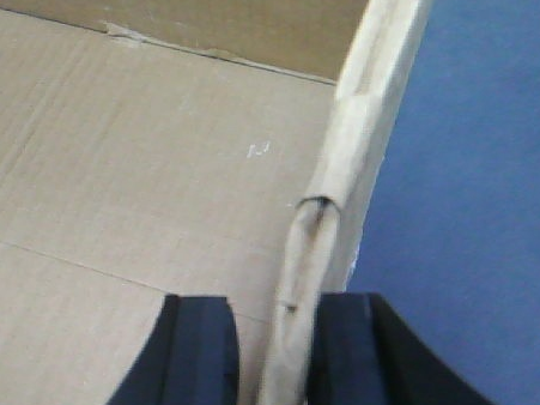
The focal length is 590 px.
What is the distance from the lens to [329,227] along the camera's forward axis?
3.96 inches

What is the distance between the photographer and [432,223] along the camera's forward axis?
0.462 m

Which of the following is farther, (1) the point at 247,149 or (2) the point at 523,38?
(2) the point at 523,38

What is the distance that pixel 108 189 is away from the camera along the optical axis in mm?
318

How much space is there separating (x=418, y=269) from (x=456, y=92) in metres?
0.170

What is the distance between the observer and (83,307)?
0.954ft

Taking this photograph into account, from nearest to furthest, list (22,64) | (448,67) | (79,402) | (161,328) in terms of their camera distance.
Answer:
(161,328)
(79,402)
(22,64)
(448,67)

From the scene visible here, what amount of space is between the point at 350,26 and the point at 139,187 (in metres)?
0.139

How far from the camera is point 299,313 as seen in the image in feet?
0.326

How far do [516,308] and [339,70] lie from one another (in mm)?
239

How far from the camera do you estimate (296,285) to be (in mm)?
101

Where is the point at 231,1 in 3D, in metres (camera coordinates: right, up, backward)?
(-0.020, 0.104, -0.303)

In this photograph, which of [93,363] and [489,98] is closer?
[93,363]

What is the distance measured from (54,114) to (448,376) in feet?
1.011

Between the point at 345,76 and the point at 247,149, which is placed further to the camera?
the point at 247,149

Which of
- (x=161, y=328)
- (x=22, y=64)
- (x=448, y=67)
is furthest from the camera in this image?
(x=448, y=67)

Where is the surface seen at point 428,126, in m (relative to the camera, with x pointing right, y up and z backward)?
(0.125, 0.060, -0.468)

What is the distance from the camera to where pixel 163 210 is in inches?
12.21

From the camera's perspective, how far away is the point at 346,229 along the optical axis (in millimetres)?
114

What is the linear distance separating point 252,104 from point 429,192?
18.9 centimetres

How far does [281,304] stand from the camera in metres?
0.101

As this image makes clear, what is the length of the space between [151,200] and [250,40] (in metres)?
0.105

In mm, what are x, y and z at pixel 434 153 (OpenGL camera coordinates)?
(130, 39, -472)
